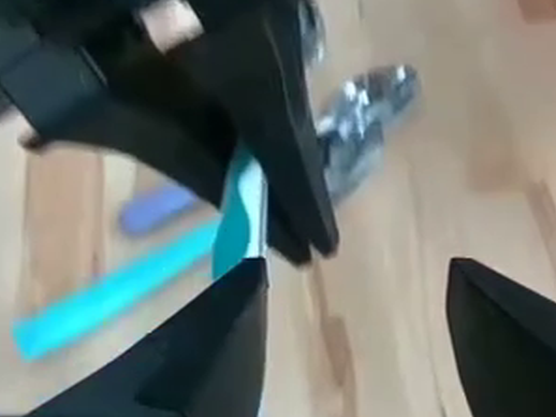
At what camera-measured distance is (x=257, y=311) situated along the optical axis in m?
0.087

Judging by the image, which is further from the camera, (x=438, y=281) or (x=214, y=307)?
(x=438, y=281)

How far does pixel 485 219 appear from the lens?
0.928 feet

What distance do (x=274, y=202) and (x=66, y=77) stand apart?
0.058 m

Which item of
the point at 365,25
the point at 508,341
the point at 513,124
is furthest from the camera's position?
the point at 365,25

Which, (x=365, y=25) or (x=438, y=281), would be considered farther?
(x=365, y=25)

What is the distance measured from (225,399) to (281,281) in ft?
0.700

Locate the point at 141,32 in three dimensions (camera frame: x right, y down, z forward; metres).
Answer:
(-0.033, -0.043, 0.149)

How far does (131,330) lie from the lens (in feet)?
0.941

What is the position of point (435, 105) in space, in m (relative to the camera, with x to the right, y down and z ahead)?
(0.083, -0.054, 0.313)

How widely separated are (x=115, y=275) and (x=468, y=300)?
21.9 cm

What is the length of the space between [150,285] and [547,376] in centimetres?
23.1

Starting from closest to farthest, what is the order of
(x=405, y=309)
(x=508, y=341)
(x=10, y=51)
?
(x=508, y=341), (x=10, y=51), (x=405, y=309)

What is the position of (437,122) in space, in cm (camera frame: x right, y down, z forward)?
(8.2, -4.5, 30.8)

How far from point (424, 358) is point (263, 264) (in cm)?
18.0

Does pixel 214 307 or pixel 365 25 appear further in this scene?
pixel 365 25

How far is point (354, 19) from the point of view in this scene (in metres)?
0.343

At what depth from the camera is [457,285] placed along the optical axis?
0.333 feet

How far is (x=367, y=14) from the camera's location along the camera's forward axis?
1.129 ft

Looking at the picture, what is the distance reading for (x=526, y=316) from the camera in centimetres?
8.1

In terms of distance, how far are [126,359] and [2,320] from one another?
0.258 m

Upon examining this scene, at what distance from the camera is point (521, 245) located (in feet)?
0.903

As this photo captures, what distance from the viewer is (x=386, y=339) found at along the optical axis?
268 millimetres
